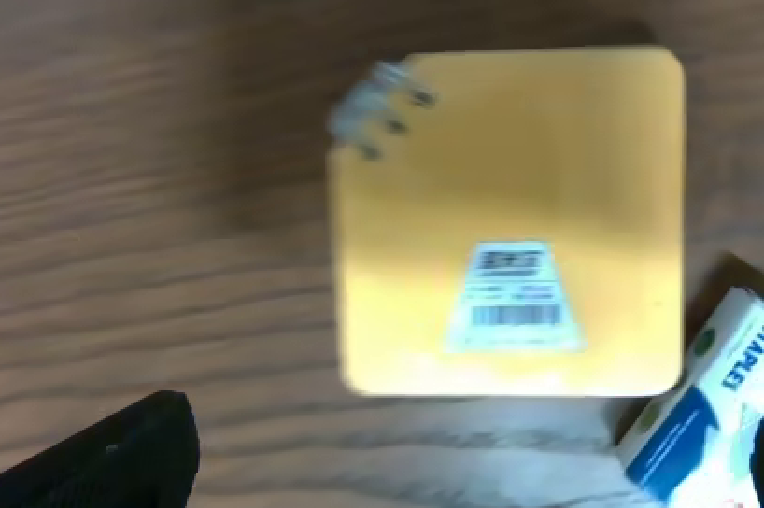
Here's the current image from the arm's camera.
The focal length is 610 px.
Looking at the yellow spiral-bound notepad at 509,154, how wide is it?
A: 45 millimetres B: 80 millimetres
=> B
